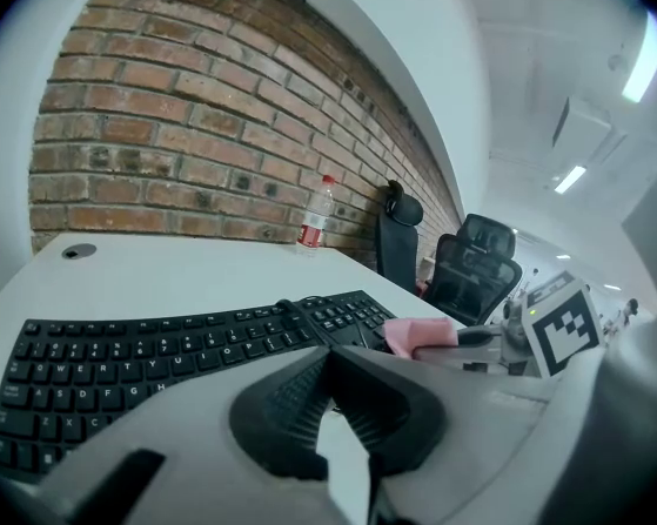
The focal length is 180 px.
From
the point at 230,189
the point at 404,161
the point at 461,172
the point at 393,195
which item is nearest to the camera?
the point at 230,189

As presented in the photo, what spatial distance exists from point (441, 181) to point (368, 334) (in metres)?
1.56

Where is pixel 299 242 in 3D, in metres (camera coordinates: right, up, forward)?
(-0.079, 0.054, 0.474)

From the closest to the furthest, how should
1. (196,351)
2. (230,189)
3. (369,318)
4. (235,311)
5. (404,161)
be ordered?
(196,351), (235,311), (369,318), (230,189), (404,161)

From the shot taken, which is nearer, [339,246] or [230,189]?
[230,189]

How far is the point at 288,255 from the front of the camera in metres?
0.46

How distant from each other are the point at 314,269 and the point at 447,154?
1.01 metres

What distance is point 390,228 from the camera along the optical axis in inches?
26.47

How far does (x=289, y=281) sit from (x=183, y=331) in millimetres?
218

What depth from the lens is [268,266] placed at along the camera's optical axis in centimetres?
36.4

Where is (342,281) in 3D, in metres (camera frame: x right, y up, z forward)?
(0.033, -0.044, 0.413)

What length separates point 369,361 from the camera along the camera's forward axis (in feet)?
0.28

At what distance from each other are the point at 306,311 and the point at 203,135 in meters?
0.41

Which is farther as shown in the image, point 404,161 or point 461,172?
point 461,172

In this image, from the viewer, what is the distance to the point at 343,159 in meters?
0.56

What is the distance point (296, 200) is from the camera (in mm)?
512

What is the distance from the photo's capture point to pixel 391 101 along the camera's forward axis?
568 mm

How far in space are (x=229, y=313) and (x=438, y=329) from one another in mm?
229

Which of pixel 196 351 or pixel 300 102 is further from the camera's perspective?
pixel 300 102

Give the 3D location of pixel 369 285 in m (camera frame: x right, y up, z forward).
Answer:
(0.105, -0.060, 0.444)

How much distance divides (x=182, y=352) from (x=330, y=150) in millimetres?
600

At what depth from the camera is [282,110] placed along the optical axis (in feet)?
1.19

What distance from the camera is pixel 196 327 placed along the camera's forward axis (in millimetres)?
130
